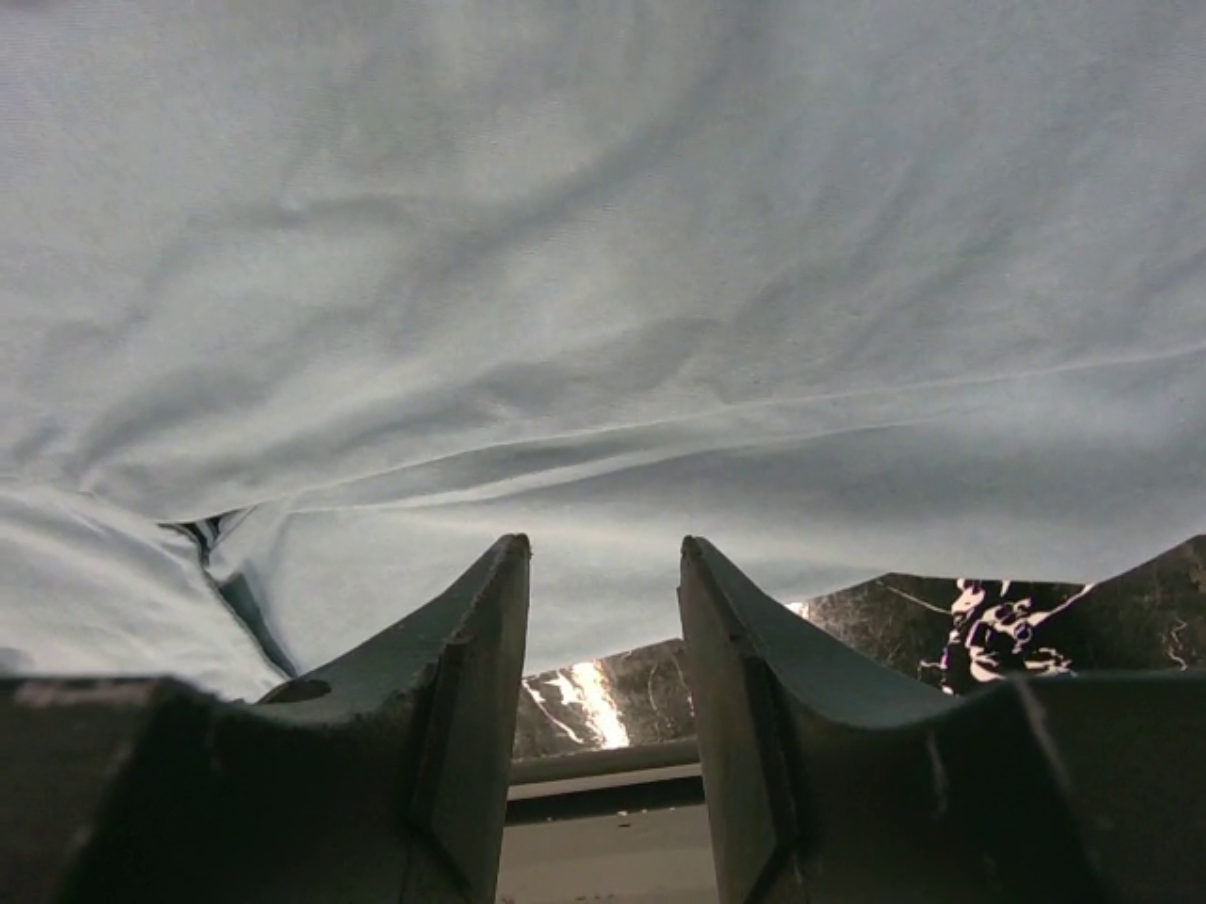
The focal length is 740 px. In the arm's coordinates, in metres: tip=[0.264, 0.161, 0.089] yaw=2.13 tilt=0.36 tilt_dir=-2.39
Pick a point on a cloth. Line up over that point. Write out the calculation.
Cloth: at (391, 283)
Where the gripper would land: (623, 392)
Offset right in the picture ≈ -0.063 m
Offset up in the picture ≈ 0.035 m
Picture right, in the arm's axes = (cos(yaw), sin(yaw)) = (cos(2.13), sin(2.13)) = (-0.531, 0.848)
Picture up, in the arm's axes = (-sin(yaw), cos(yaw)) = (-0.848, -0.531)
Move = offset right × picture right + offset up × picture up = -0.063 × (-0.531, 0.848) + 0.035 × (-0.848, -0.531) = (0.004, -0.072) m
Goal = tip + move = (0.264, 0.161) + (0.004, -0.072) = (0.268, 0.089) m
Distance to move = √(0.004² + (-0.072)²) = 0.072 m
Already lined up (within 0.02 m)? 0.072 ≥ 0.02, so no
